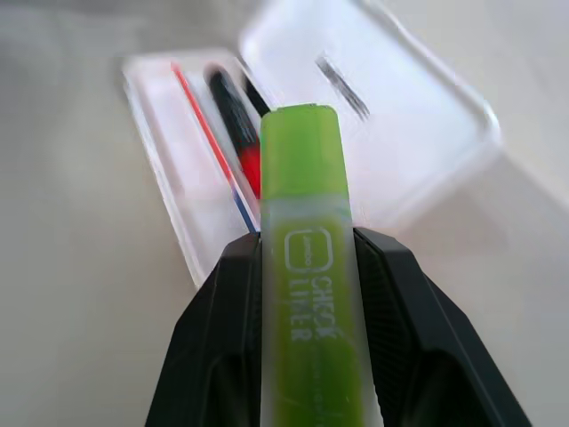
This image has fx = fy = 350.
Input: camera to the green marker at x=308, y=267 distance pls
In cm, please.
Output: Approximately 8.2 cm.
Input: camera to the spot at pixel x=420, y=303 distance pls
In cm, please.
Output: Approximately 6.2 cm.
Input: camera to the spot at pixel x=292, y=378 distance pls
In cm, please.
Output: Approximately 7.2 cm.
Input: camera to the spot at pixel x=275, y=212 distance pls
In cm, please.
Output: Approximately 9.2 cm.
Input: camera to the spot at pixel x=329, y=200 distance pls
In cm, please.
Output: Approximately 9.1 cm.
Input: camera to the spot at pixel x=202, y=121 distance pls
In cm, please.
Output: Approximately 25.1 cm.
